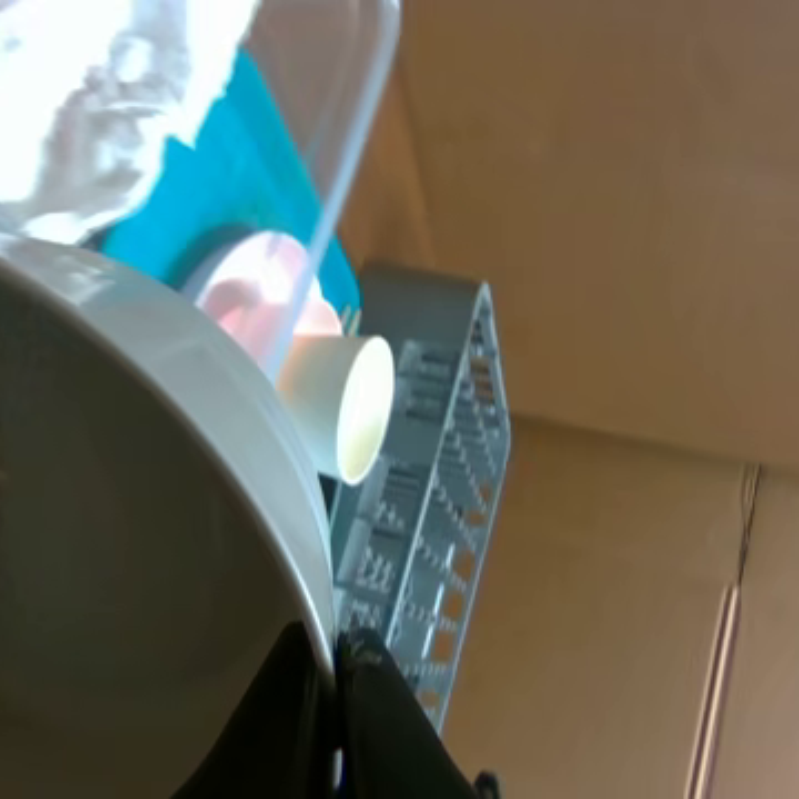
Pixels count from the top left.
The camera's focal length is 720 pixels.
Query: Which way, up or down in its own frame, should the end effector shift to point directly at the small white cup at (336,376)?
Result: To aim directly at the small white cup at (336,376), the end effector must shift, in its own frame, down.
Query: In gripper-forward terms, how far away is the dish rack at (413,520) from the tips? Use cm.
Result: The gripper's remaining advance to be level with the dish rack at (413,520) is 37.2 centimetres.
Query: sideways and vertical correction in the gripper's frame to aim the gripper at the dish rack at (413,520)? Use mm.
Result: To center the dish rack at (413,520) on the tool axis, the gripper moves 62 millimetres right and 243 millimetres down.
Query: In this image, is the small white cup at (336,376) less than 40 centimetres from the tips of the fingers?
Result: Yes
